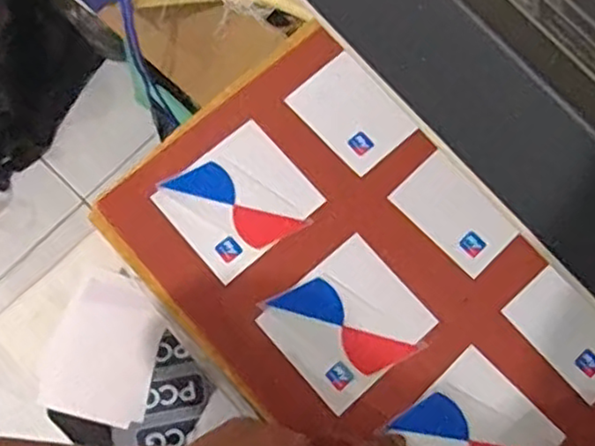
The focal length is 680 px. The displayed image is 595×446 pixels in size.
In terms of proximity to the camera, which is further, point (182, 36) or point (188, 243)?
point (182, 36)

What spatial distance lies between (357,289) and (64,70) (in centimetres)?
104.5

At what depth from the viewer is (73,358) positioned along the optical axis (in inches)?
24.57

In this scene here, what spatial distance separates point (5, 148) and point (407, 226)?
3.499ft

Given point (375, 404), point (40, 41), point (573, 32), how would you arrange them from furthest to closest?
point (40, 41)
point (375, 404)
point (573, 32)

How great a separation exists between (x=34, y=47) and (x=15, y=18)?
0.07 meters

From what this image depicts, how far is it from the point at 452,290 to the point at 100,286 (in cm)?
33.0

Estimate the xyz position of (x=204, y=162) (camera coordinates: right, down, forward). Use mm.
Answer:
(-72, -46, 519)

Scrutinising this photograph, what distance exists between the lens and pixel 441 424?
0.47 meters

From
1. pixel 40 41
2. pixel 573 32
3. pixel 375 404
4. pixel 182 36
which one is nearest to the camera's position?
pixel 573 32

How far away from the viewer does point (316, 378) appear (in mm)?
480

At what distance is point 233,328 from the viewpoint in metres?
0.49

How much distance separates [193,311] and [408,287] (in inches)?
6.27

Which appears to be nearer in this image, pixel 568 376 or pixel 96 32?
pixel 568 376

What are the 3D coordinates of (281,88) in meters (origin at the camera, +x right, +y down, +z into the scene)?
(-0.013, -0.108, 0.544)

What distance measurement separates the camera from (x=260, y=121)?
1.763 feet

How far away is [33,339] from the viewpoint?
63.0cm

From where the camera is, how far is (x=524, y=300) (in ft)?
1.64

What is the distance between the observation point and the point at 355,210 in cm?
51.4

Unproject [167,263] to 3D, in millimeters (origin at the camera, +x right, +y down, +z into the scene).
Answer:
(-97, 30, 500)

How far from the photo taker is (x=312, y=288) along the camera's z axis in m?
0.50

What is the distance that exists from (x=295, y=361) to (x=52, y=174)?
0.99 m
